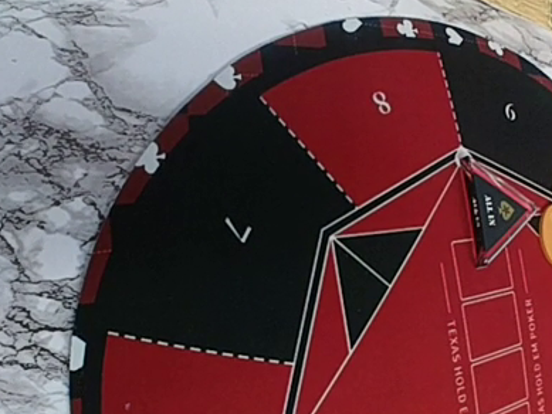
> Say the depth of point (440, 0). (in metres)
I'd say 0.317m.
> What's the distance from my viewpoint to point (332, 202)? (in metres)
0.248m, roughly.
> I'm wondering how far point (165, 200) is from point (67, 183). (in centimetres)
~4.8cm
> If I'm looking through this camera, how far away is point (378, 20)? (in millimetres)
Its depth is about 288mm.
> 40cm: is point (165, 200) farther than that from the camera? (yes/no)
No.
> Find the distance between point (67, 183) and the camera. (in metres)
Somewhere near 0.210m.
